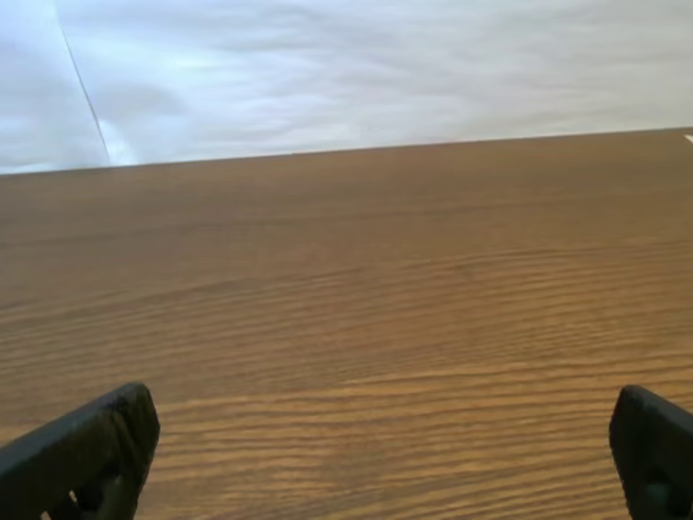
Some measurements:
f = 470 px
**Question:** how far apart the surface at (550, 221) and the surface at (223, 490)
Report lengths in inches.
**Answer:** ~14.7 in

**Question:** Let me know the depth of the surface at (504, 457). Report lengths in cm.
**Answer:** About 25.8 cm.

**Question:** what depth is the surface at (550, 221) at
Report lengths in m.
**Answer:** Approximately 0.458 m.

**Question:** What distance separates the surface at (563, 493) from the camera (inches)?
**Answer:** About 9.4 in.

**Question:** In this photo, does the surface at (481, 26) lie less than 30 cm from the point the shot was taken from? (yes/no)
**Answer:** No

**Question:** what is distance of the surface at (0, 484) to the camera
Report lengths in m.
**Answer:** Its depth is about 0.068 m.

